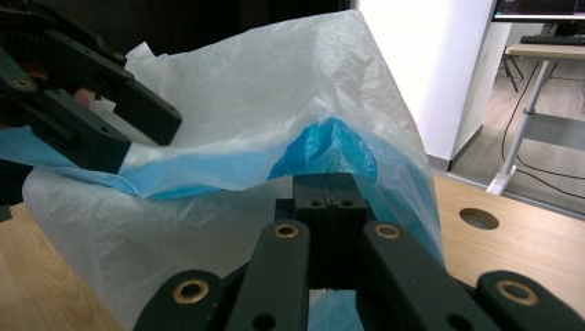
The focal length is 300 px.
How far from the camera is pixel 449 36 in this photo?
1.509 metres

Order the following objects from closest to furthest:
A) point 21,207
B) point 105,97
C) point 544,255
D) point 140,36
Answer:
point 105,97, point 544,255, point 21,207, point 140,36

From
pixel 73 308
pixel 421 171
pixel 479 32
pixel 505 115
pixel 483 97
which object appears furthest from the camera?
pixel 505 115

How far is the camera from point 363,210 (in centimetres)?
7.7

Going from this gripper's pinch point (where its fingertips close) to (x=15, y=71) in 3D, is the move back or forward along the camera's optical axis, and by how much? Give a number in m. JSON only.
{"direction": "forward", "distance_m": 0.022}

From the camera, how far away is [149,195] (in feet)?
0.350

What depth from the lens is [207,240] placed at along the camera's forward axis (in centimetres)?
10.8

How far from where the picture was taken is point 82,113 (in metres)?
0.132

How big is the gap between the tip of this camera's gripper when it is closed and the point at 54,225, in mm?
100

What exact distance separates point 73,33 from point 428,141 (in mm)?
1863

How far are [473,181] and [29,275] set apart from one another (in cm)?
187.3

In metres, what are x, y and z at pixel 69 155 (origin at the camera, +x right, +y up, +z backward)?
(-0.101, 0.005, -0.136)

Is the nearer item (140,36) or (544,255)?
(544,255)

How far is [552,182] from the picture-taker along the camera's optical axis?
167.4cm

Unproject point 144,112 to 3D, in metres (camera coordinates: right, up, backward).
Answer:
(-0.086, 0.031, -0.175)

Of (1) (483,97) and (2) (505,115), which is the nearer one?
(1) (483,97)

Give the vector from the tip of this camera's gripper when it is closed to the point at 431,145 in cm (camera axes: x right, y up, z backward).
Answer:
(82.3, 12.3, -167.4)

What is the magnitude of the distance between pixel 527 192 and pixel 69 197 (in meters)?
2.002

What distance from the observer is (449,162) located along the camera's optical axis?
1743 mm

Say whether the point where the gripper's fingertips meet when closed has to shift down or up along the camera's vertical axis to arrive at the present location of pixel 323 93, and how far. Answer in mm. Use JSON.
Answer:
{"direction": "up", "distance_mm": 31}

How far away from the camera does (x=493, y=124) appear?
241.4 cm

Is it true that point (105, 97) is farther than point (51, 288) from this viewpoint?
No

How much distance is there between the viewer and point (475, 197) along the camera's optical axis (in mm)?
468

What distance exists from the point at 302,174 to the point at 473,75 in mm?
1777

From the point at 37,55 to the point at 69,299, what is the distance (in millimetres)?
265

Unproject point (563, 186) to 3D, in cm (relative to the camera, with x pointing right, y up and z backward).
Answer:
(149.2, -12.0, -163.5)

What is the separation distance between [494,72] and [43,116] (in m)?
2.352
